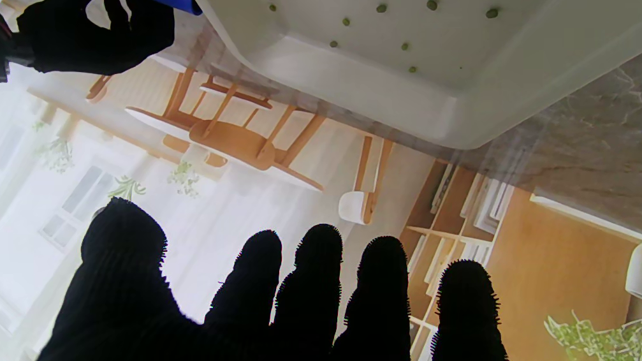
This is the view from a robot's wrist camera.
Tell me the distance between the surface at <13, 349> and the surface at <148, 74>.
~0.519 metres
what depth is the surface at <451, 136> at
~0.311 metres
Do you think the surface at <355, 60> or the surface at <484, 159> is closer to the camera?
the surface at <355, 60>
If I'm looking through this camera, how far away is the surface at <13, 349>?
~0.480 metres
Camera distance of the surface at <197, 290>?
~0.483 metres
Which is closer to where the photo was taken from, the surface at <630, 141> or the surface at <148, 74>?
the surface at <630, 141>
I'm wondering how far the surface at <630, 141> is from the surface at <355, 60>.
~0.218 metres
